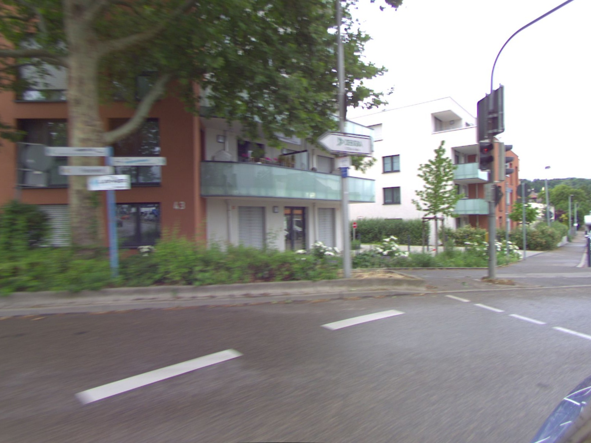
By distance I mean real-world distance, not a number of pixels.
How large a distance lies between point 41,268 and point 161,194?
259 inches

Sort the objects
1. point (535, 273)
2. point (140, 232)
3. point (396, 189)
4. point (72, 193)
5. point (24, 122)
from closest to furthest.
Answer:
point (72, 193) → point (535, 273) → point (24, 122) → point (140, 232) → point (396, 189)

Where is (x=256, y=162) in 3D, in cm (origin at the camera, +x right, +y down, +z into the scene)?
(-157, -231, 1476)

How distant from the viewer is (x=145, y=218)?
1544 cm

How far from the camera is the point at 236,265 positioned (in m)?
6.76

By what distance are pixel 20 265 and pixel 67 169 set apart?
1.70m

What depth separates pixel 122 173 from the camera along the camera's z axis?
12.7m

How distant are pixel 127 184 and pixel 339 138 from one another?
8.72 metres

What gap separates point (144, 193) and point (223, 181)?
284 centimetres

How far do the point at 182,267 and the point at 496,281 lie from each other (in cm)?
667

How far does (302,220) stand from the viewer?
2041 centimetres

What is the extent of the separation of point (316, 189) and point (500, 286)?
10304mm

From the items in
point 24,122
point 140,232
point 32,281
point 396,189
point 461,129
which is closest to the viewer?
point 32,281

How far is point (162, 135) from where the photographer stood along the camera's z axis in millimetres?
12542

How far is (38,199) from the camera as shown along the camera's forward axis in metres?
12.2

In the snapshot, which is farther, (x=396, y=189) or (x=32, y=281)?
(x=396, y=189)

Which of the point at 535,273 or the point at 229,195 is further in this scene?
the point at 229,195

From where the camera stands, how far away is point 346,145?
7.39 metres

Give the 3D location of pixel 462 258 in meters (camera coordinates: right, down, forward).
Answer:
(5.09, 1.08, 11.41)

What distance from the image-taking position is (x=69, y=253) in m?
6.51

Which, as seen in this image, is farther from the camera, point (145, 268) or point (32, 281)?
point (145, 268)

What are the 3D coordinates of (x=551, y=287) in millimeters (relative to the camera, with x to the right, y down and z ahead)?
(5250, 1303, 7758)

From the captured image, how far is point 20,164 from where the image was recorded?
766 cm
